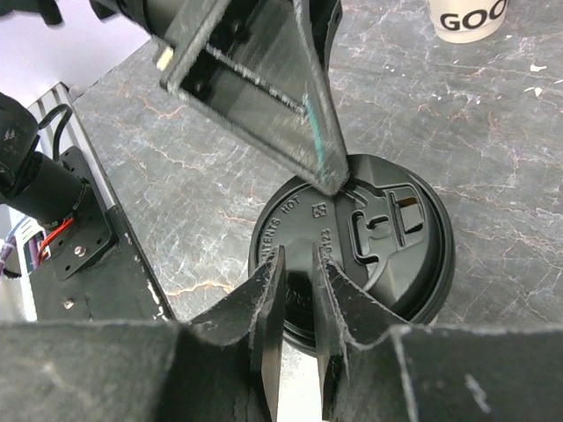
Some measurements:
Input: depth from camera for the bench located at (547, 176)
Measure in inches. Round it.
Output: 10 inches
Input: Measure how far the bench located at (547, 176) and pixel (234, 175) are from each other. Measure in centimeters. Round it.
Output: 26 centimeters
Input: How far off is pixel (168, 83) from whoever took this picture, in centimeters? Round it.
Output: 16 centimeters
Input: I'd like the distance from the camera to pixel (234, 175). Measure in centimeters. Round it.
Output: 37 centimeters
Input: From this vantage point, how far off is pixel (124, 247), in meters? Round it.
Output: 0.38 meters
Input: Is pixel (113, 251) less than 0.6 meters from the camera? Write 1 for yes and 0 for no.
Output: 1
